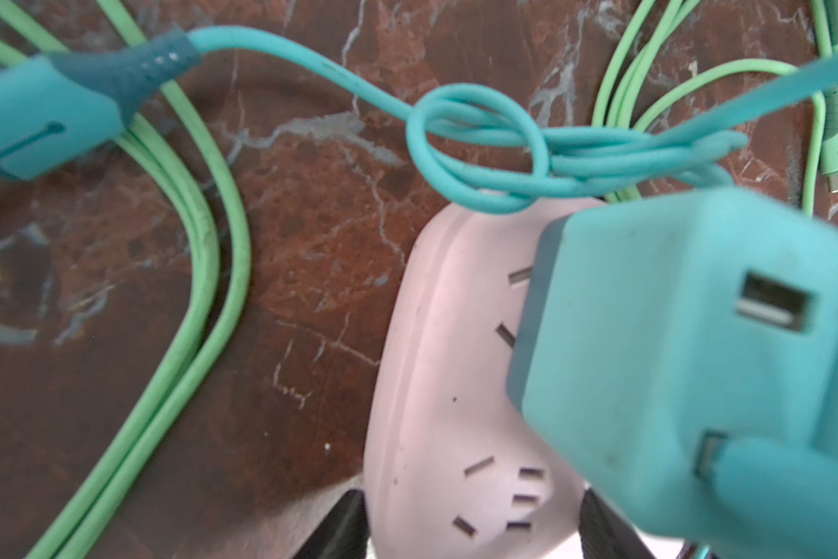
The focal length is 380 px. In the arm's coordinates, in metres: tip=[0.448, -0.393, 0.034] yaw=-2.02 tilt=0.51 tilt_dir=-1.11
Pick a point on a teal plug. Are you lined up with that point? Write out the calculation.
Teal plug: at (46, 109)
Spot straight below the gripper: (469, 514)
Error right in the image: about -0.079 m
Error up in the image: about 0.084 m
Image right, in the arm's axes = (cos(yaw), sin(yaw)) = (cos(-2.02), sin(-2.02)) = (-0.434, -0.901)
Image up, in the arm's axes = (-sin(yaw), cos(yaw)) = (0.901, -0.434)
Move = error right * image right + error up * image up = -0.079 * (-0.434, -0.901) + 0.084 * (0.901, -0.434) = (0.110, 0.035) m
Target = tip + move = (0.448, -0.393) + (0.110, 0.035) = (0.558, -0.358) m
Distance to move = sqrt(0.110^2 + 0.035^2) = 0.115 m
Lined up (within 0.02 m)? 0.115 >= 0.02, so no
